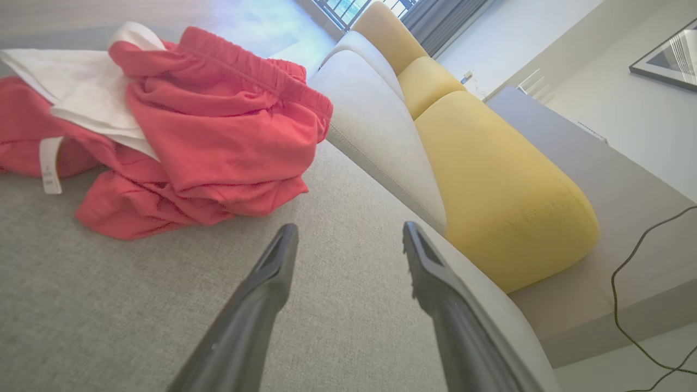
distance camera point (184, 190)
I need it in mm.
155mm
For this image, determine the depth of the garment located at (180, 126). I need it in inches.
6.0in
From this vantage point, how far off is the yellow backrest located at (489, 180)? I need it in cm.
88.6cm
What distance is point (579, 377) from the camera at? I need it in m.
0.806m
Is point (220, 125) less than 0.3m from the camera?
yes
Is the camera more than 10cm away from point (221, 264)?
yes
